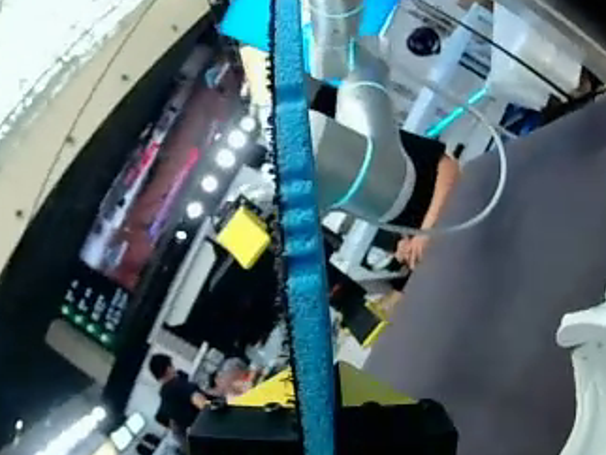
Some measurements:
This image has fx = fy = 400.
Is it the spot at (x=78, y=384) or the spot at (x=290, y=115) that's farther from the camera?

spot at (x=78, y=384)

I'm trying to tell which is farther from the camera, the spot at (x=588, y=363) or the spot at (x=318, y=34).

spot at (x=318, y=34)

Tell me how far into the scene the spot at (x=151, y=49) sits, measured from the camera. Measure in cm. Digits only.

522

How far apart are the spot at (x=78, y=384) and the spot at (x=290, y=115) in real space, point to point? Measure in cm. Digits only.

724

